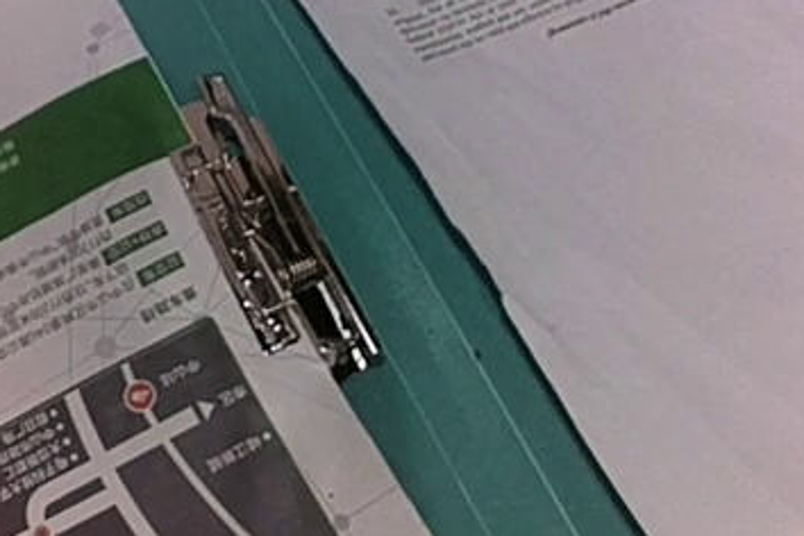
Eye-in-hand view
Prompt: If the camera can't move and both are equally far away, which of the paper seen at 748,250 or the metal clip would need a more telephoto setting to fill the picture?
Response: the metal clip

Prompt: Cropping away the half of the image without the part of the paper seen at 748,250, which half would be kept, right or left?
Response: right

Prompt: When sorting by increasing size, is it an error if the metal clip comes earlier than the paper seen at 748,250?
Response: no

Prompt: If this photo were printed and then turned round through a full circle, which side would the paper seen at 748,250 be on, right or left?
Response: right

